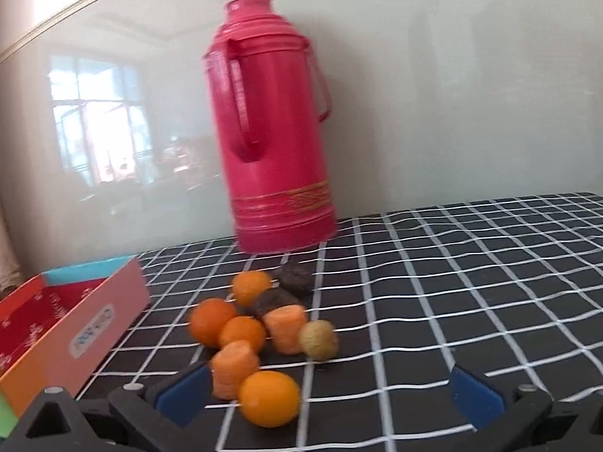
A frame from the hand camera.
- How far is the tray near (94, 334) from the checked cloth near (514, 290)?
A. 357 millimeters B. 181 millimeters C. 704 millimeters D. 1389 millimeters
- A
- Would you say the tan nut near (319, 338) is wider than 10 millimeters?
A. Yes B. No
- A
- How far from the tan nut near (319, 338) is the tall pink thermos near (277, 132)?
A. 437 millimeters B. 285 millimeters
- B
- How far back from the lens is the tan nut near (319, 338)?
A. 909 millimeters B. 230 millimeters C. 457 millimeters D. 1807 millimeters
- B
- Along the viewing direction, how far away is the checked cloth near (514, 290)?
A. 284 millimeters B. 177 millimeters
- A
